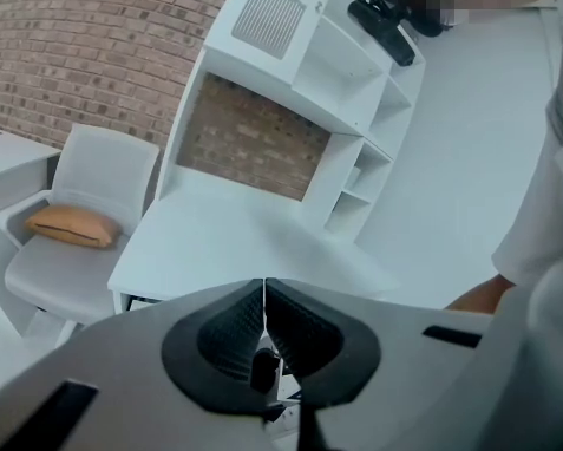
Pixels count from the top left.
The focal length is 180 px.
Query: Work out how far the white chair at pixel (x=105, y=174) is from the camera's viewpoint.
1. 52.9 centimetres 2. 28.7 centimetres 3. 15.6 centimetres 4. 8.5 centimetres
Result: 1
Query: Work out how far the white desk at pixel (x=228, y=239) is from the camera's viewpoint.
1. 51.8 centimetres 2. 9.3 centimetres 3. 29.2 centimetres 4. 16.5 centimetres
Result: 1
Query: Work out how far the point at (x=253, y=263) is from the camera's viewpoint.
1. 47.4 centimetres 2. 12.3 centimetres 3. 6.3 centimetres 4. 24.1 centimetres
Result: 1
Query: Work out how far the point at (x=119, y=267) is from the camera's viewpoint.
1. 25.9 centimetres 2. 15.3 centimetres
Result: 1
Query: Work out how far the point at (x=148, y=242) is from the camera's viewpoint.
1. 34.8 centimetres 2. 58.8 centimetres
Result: 1
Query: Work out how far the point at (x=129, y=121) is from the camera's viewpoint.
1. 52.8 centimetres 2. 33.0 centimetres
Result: 1
